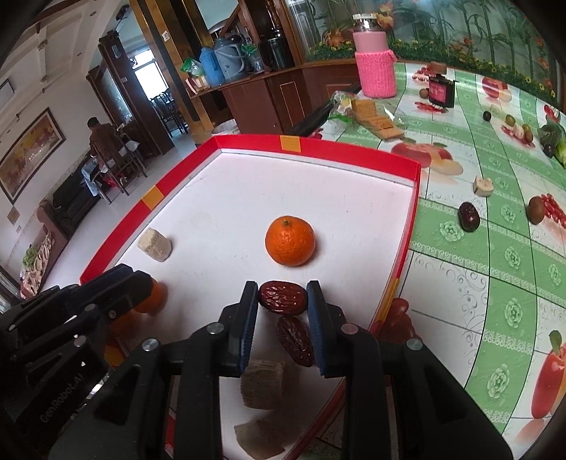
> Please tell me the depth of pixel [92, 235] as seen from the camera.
Seen from the camera, pixel [92, 235] lies at a depth of 207.9 cm.
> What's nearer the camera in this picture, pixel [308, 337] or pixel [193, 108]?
Checking pixel [308, 337] against pixel [193, 108], the one with less depth is pixel [308, 337].
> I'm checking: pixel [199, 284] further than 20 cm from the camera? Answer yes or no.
No.
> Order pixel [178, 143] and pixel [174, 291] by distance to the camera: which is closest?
Out of pixel [178, 143] and pixel [174, 291], closest to the camera is pixel [174, 291].
